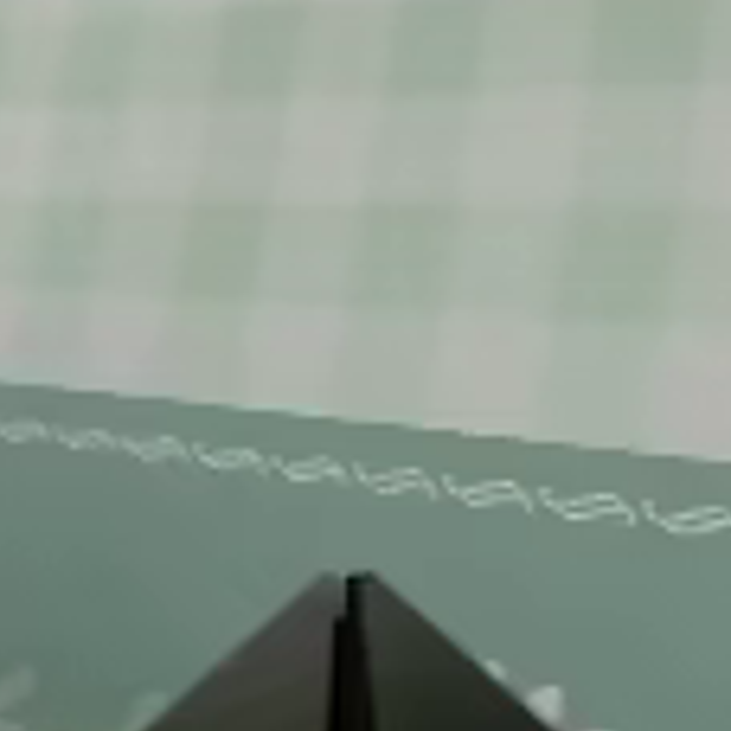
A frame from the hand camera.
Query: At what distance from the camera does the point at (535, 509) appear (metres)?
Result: The depth of the point at (535, 509) is 0.479 metres.
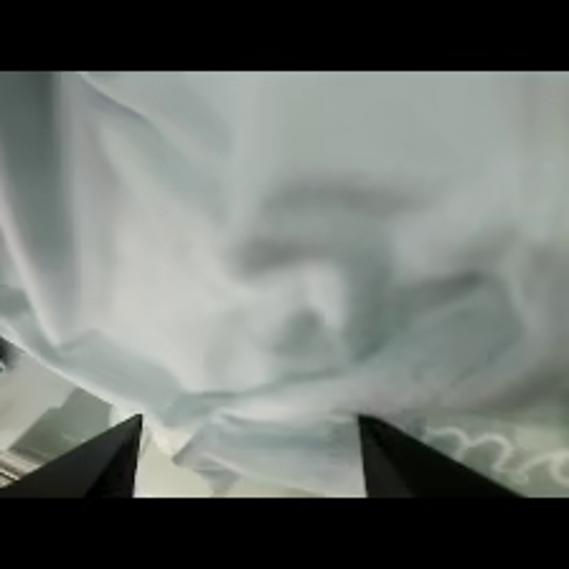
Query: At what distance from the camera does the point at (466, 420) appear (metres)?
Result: The depth of the point at (466, 420) is 0.160 metres.
